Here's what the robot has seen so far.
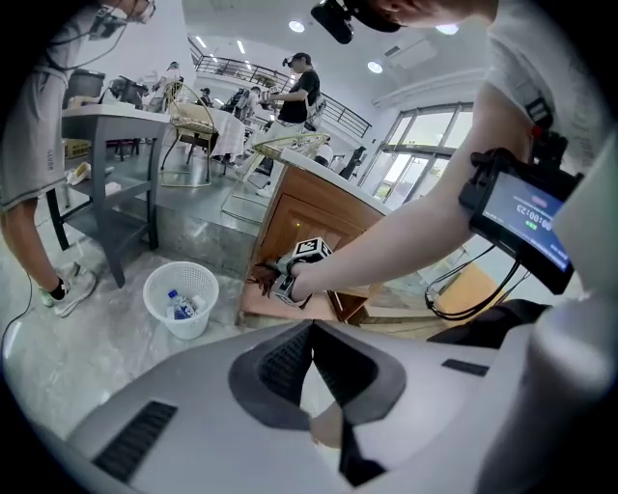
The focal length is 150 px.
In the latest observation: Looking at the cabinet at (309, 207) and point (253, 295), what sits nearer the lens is the cabinet at (309, 207).
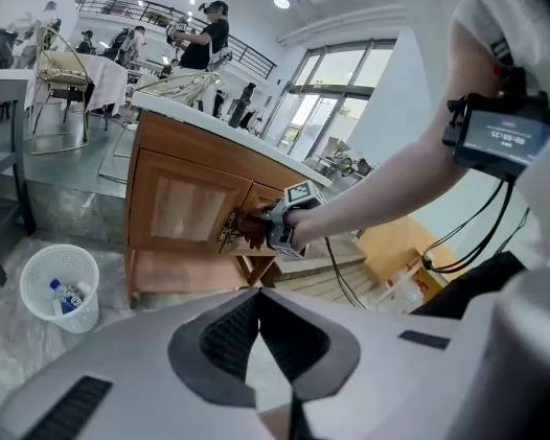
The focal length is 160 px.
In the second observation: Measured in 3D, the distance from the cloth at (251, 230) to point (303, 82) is 551.7 cm.
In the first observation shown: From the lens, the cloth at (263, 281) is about 41.6 cm away.
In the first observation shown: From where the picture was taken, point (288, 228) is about 40.9 cm away.
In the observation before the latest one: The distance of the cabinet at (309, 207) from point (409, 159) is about 471.2 cm.
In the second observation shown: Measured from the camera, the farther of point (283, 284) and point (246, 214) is point (283, 284).
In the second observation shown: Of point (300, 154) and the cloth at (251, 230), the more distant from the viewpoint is point (300, 154).
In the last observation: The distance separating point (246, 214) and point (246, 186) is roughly 8.4 cm.
